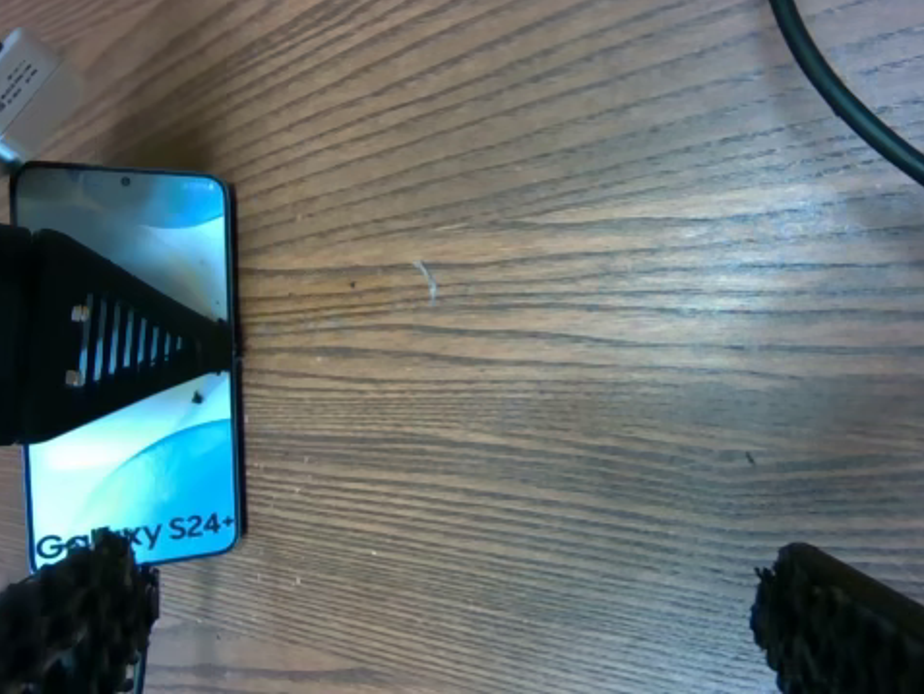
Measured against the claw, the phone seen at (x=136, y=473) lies left.
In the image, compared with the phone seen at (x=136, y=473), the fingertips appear lower.
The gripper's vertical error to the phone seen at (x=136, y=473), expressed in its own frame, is 8.1 cm down.
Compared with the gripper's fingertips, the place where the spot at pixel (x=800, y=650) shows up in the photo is lower.
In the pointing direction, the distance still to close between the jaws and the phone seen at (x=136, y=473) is 13.3 cm.
